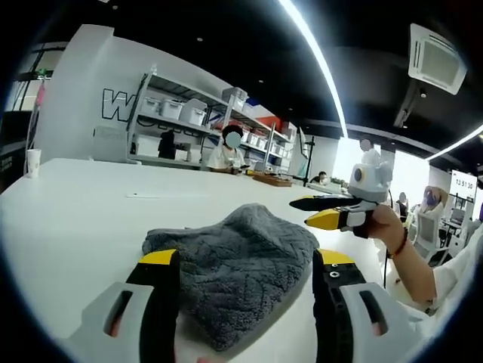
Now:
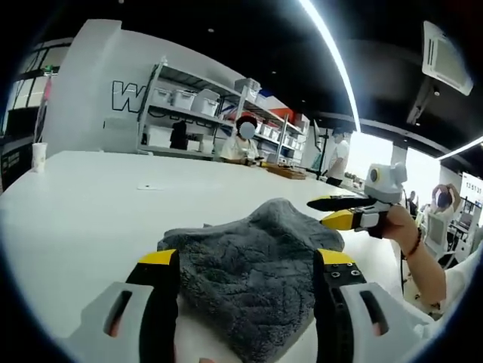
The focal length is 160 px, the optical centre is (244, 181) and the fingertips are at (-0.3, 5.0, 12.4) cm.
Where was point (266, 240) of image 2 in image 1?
[238, 241]
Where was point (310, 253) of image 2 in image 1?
[278, 252]
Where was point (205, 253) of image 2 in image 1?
[181, 249]
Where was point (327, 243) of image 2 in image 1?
[296, 243]
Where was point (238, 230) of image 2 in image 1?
[213, 231]
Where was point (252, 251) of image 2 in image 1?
[223, 249]
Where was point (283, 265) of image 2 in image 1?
[250, 261]
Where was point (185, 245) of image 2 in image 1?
[164, 242]
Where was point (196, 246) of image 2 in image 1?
[174, 243]
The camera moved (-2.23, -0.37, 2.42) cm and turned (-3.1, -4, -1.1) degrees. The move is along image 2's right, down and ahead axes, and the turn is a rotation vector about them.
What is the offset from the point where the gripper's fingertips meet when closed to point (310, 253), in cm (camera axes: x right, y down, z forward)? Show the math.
Match in image 1: (278, 252)
Lens distortion: too large to triangulate
Depth by eye ≈ 15.6 cm
Right of the camera ≈ 7.5 cm
Down from the camera ≈ 8.1 cm
From the fingertips = (right, down, depth) − fingertips = (7.5, 8.1, 15.6) − (-0.3, 5.0, 12.4) = (7.8, 3.1, 3.2) cm
Between the fingers? no
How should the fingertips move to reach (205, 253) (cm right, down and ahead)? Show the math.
Match in image 1: (181, 249)
Lens distortion: too large to triangulate
Depth by eye ≈ 14.0 cm
Right of the camera ≈ -3.7 cm
Down from the camera ≈ 6.9 cm
From the fingertips = (right, down, depth) − fingertips = (-3.7, 6.9, 14.0) − (-0.3, 5.0, 12.4) = (-3.4, 1.9, 1.6) cm
Between the fingers? no
